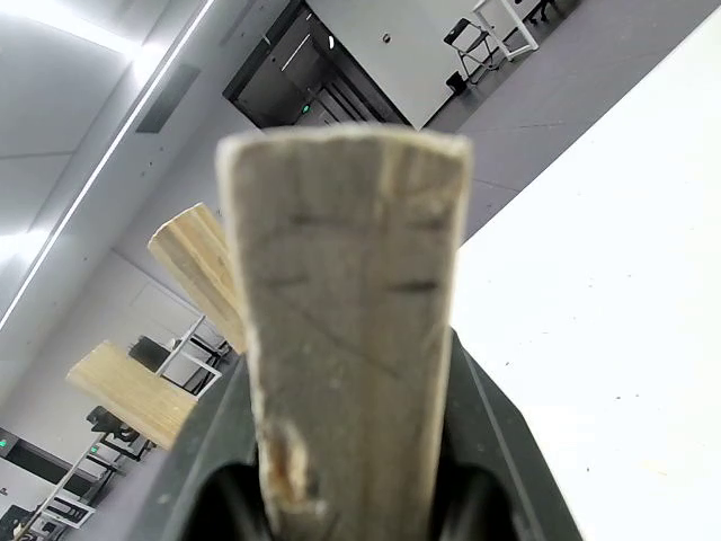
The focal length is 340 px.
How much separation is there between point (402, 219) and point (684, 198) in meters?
0.308

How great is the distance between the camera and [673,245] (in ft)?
0.753

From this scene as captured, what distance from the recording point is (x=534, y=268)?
1.043 ft

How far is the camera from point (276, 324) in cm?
5.0

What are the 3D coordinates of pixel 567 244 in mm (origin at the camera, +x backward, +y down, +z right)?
(-305, -41, 186)

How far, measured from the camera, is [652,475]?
0.165 m

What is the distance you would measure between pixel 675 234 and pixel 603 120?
0.757 feet

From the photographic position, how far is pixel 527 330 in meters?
0.278

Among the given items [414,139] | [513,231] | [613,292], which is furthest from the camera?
[513,231]

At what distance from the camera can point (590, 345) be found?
23.0cm

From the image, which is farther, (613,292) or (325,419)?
(613,292)

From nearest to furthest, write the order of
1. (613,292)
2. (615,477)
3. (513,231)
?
1. (615,477)
2. (613,292)
3. (513,231)

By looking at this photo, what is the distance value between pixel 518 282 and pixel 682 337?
13.9cm

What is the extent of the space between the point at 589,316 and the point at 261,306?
0.865 feet

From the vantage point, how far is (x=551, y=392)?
9.09 inches

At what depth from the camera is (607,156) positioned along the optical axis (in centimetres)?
34.4

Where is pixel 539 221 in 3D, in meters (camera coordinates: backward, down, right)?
(-0.360, -0.072, 0.190)

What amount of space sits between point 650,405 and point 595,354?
4.5 cm

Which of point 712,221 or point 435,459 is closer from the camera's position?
point 435,459

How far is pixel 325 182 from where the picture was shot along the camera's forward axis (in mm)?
46

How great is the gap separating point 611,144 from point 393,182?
1.370 ft

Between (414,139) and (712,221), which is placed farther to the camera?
(712,221)

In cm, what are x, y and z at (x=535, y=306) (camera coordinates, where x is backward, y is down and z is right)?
(-28.7, 1.4, 14.9)
